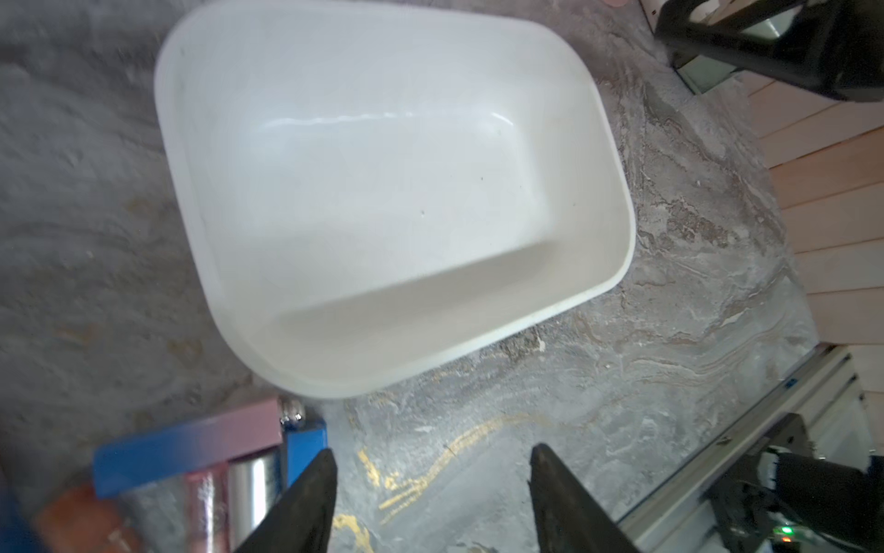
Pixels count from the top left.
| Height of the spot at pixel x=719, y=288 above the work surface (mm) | 0 |
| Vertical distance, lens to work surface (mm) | 196 |
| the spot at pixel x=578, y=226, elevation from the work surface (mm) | 29 |
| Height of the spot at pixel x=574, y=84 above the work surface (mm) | 62 |
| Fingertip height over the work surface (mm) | 102 |
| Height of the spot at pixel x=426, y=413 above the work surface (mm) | 0 |
